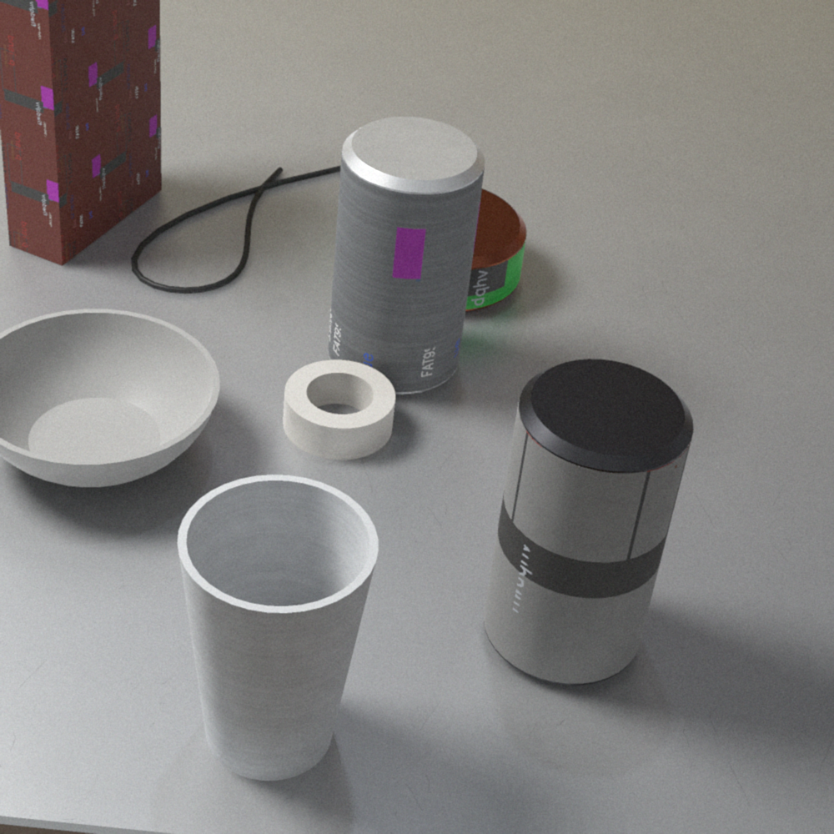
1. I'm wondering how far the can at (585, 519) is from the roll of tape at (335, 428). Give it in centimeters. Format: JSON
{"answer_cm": 17.9}
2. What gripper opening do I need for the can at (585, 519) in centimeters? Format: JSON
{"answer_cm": 6.4}
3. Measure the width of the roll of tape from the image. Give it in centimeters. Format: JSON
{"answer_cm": 5.1}
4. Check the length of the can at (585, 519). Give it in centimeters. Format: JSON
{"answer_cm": 13.3}
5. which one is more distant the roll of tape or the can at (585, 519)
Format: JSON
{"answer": "roll of tape"}
